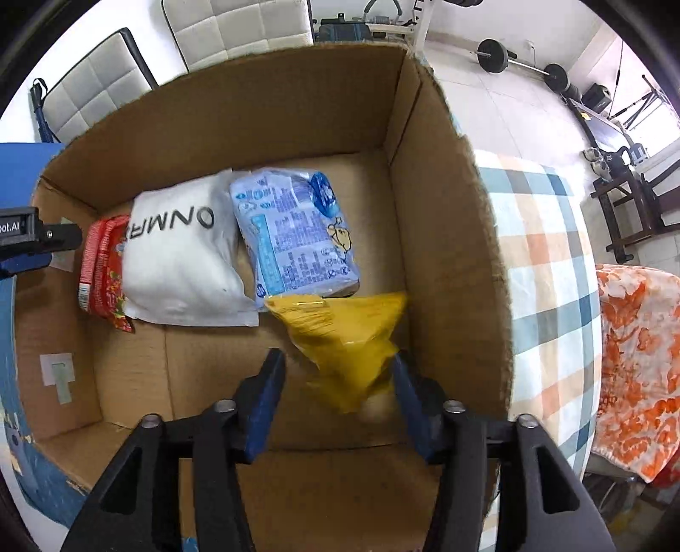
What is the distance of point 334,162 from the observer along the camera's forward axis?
0.212 meters

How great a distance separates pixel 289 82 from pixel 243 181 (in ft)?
0.262

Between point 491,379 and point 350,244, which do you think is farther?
point 350,244

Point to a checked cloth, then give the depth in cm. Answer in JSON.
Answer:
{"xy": [548, 263], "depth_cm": 20.4}

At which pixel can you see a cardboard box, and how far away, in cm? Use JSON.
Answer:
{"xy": [450, 237], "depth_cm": 12.4}

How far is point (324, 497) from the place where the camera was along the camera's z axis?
11.5 cm

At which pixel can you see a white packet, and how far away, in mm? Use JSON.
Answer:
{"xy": [178, 263], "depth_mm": 147}

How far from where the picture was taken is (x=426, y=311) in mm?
164

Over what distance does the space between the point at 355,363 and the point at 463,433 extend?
3.53 inches

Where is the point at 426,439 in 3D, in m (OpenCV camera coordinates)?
(0.027, 0.048, 0.068)

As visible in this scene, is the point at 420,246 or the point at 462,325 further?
the point at 420,246

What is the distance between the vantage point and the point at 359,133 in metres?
0.188

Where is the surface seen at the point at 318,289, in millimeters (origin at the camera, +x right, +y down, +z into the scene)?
(-14, 3, 160)

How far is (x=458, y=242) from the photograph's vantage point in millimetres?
116

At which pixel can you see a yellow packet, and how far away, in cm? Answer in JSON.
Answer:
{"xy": [349, 339], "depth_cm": 14.5}

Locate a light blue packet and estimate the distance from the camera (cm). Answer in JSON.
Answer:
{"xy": [297, 237], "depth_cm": 16.1}

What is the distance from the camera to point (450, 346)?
0.436 ft

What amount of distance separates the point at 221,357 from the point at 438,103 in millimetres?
227

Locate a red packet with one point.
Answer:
(101, 276)

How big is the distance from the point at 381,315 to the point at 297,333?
5.1 cm

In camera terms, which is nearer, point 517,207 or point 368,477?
point 368,477

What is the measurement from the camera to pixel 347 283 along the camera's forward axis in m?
0.161

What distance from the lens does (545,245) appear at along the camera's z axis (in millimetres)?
207
